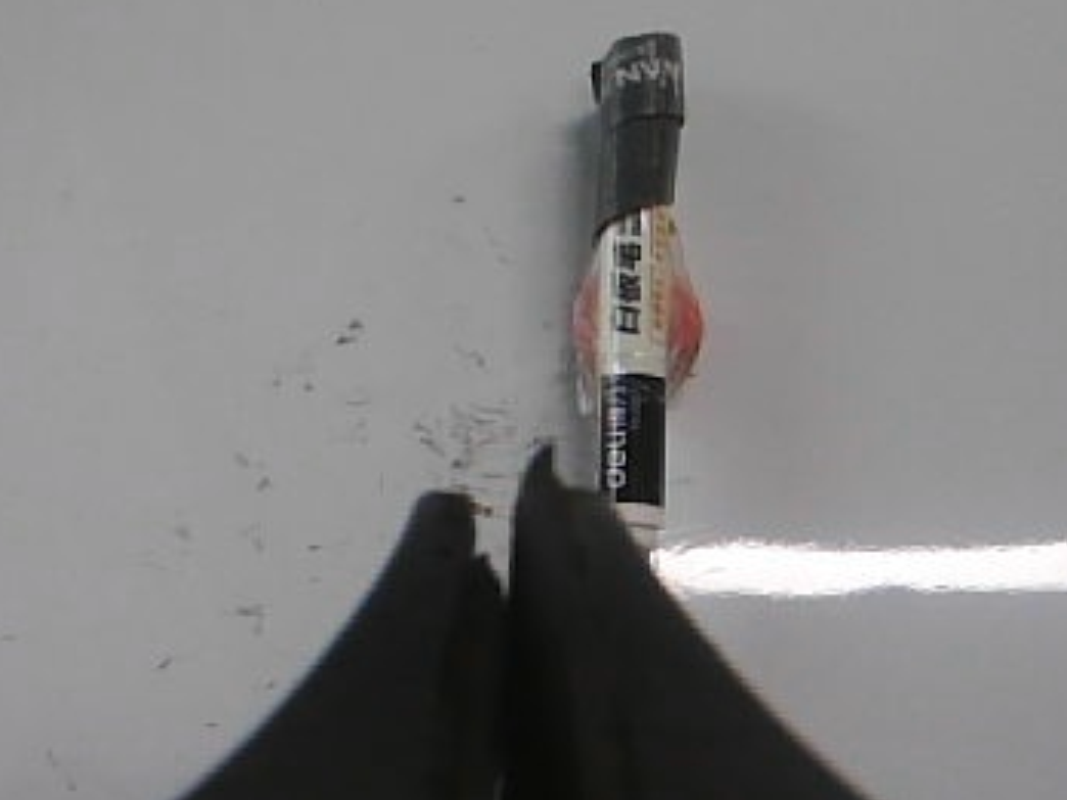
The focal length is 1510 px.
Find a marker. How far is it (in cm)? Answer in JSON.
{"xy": [636, 280], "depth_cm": 33.2}
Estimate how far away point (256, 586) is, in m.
0.34
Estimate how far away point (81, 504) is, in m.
0.35
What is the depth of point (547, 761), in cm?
9.4
